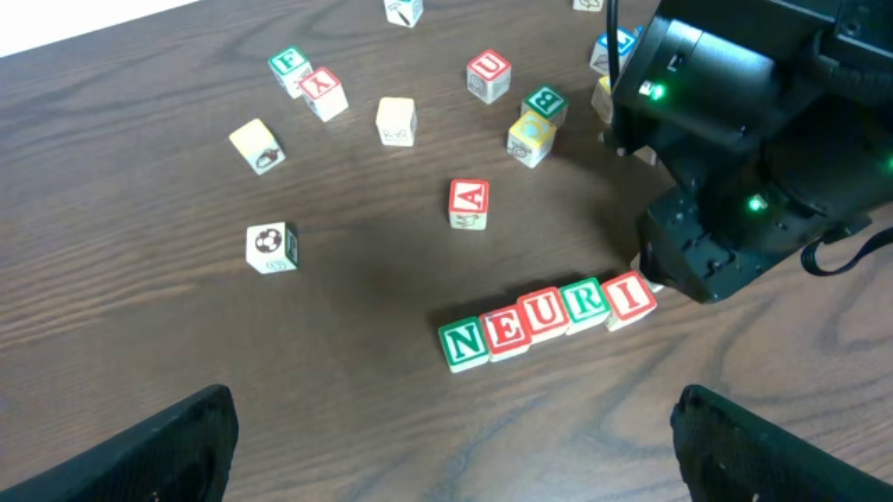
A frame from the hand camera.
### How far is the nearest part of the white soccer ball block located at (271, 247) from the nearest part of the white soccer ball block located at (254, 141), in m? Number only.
0.07

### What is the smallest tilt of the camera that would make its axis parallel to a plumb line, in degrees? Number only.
23

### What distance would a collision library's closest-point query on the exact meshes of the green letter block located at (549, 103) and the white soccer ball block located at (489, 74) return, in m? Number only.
0.03

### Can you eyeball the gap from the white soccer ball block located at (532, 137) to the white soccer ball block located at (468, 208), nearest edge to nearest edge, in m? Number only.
0.05

